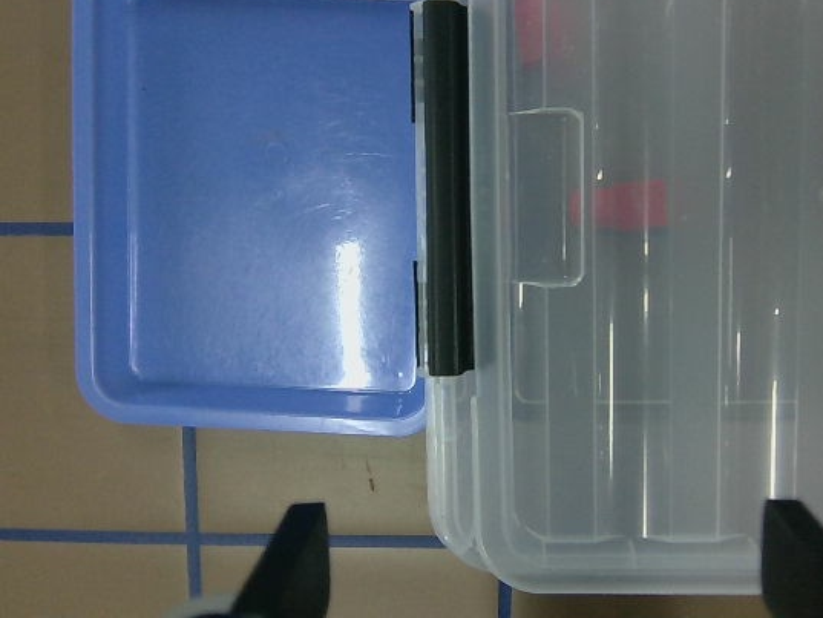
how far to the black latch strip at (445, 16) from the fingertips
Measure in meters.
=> 0.238
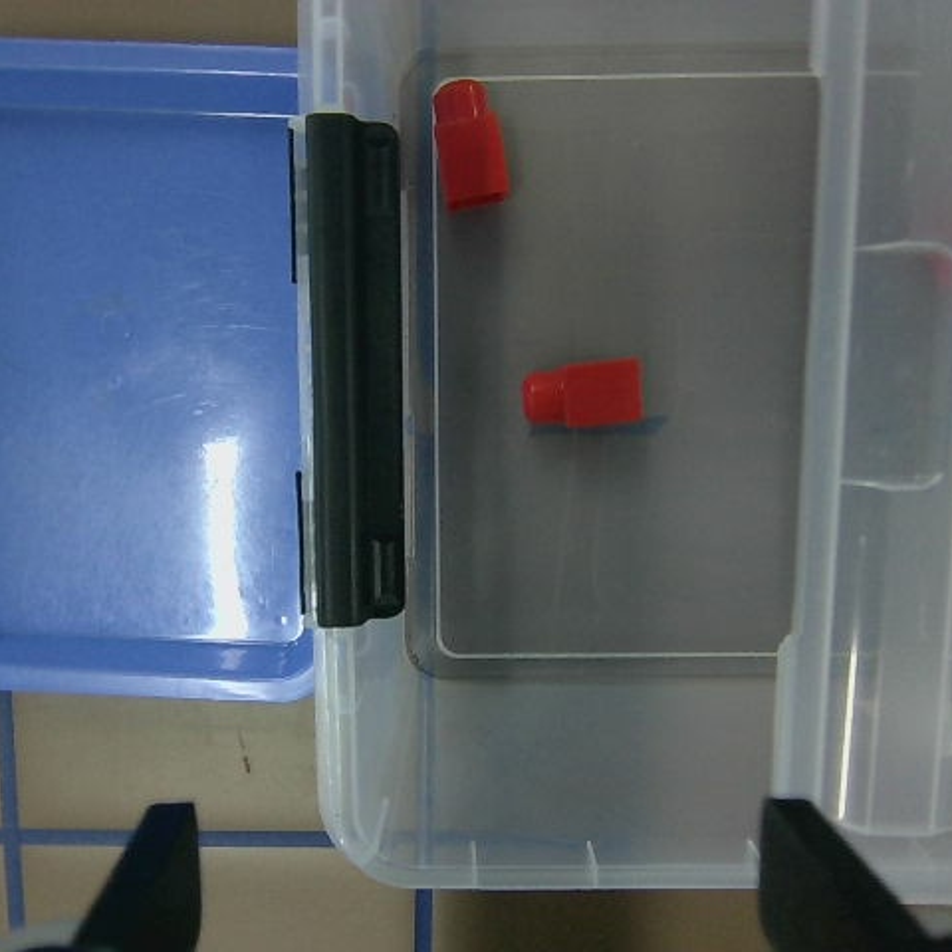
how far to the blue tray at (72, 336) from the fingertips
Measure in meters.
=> 0.407
